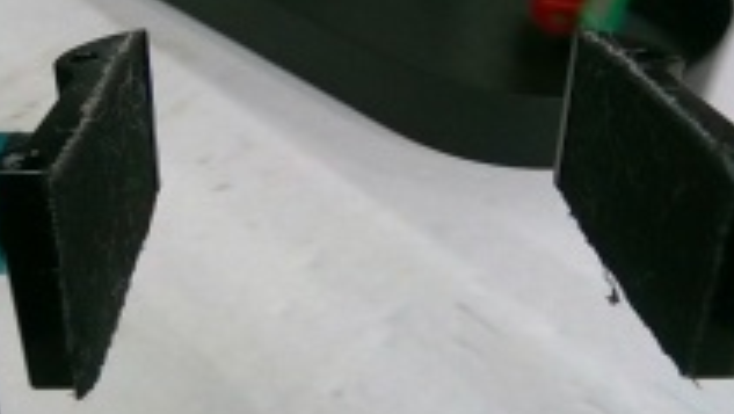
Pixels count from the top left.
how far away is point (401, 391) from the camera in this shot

It's roughly 19.5 centimeters from the lens.

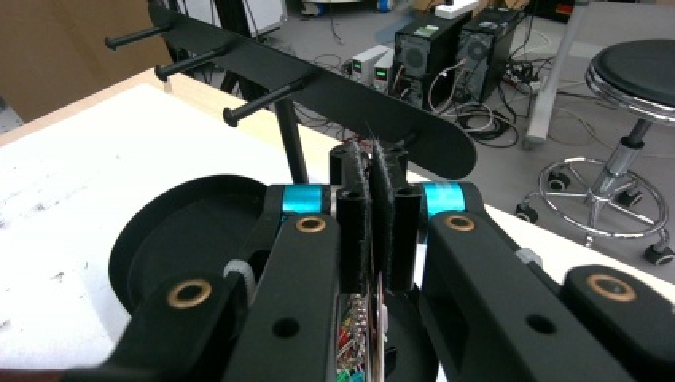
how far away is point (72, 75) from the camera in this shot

It's roughly 154.4 centimeters from the lens.

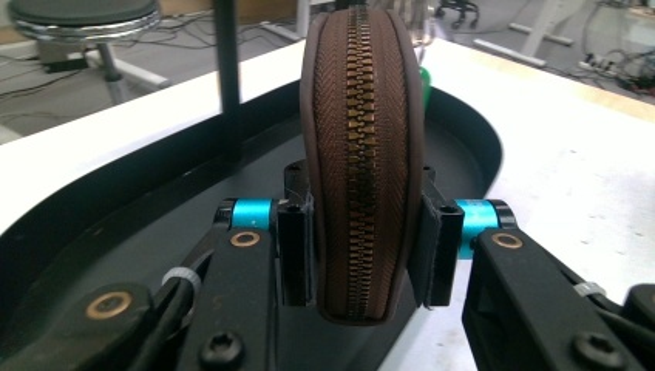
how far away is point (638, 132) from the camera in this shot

It's roughly 30.7 centimeters from the lens.

